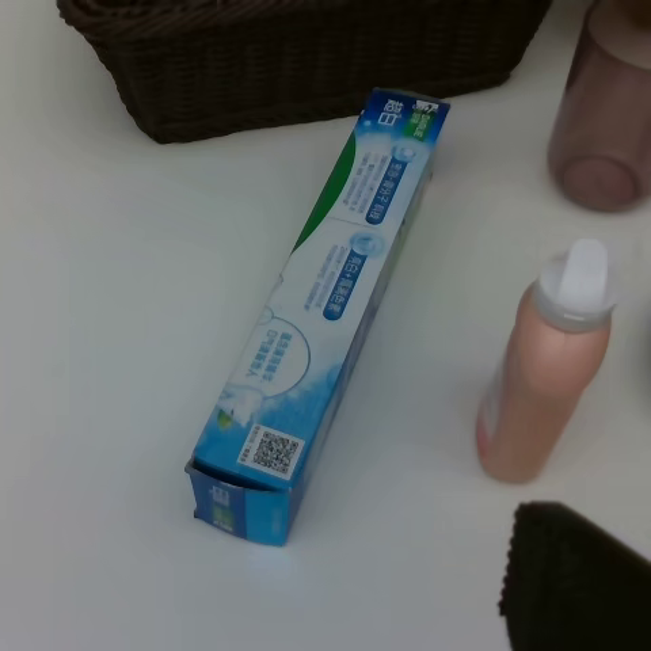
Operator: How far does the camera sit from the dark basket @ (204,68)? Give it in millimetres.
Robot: 448 mm.
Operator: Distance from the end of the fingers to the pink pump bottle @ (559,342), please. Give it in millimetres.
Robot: 204 mm.
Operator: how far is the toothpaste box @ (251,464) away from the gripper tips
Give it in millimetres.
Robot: 188 mm.
